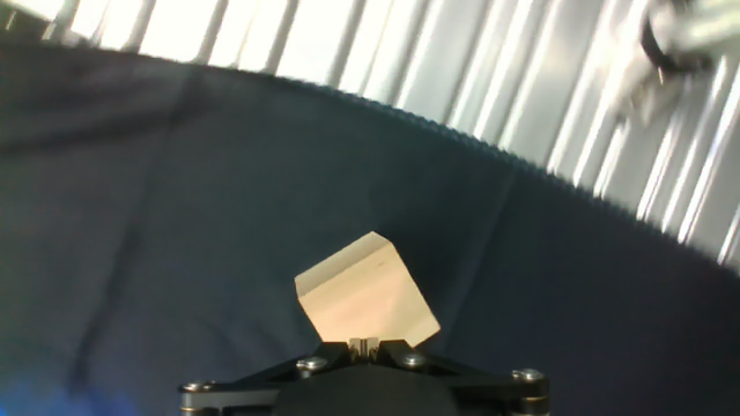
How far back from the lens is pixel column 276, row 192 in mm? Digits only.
333
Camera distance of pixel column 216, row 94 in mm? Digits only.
324
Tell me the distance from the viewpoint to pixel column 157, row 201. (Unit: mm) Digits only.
321
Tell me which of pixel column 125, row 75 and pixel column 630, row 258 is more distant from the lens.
pixel column 630, row 258
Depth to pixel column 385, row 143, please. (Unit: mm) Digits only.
344
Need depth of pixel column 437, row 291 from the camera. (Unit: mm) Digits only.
356
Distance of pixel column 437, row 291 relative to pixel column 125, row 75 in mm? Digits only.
240
